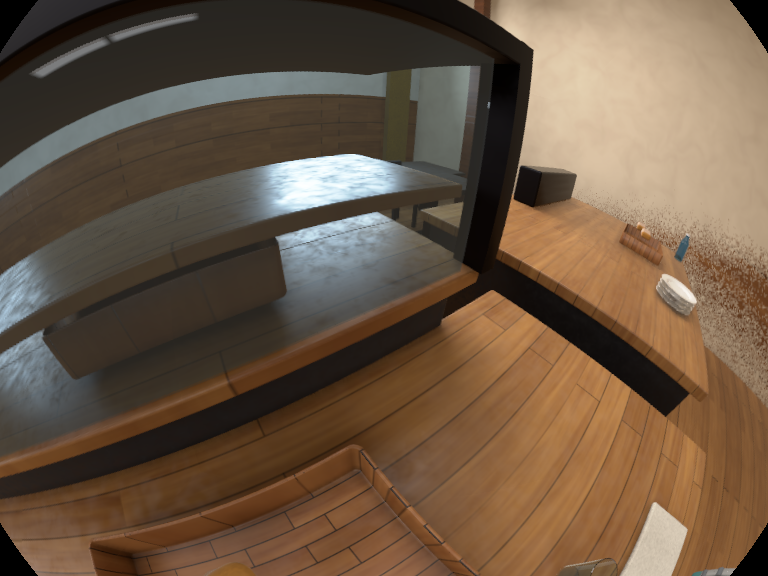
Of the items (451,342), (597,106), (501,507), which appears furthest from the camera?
(597,106)

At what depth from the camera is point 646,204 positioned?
218.7cm

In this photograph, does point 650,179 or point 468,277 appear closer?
point 468,277

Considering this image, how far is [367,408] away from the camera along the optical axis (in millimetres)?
592

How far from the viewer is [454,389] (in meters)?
0.642

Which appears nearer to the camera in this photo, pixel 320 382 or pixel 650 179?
pixel 320 382

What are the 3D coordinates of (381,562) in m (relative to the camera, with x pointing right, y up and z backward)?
(-0.004, -0.481, -0.301)

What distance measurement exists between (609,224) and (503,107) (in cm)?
233.6

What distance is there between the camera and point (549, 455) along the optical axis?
0.471 metres

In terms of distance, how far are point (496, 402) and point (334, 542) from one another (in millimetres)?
495

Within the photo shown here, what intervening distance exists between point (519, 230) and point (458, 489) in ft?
4.477

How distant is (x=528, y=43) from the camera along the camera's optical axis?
8.041ft

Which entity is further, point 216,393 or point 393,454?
point 393,454

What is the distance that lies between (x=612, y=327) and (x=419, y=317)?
0.821 metres

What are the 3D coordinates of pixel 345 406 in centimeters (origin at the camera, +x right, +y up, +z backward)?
(-9.0, -27.8, -59.2)

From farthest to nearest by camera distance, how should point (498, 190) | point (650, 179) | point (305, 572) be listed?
point (650, 179)
point (498, 190)
point (305, 572)

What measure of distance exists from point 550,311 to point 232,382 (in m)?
1.246

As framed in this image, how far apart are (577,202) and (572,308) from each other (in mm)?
2126

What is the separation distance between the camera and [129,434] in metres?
0.275

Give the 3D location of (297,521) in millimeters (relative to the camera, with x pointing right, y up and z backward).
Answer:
(-160, -433, -353)

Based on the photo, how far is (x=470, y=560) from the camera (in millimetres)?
301

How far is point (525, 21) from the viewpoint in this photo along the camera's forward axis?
88.56 inches

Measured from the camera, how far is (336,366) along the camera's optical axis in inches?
24.22
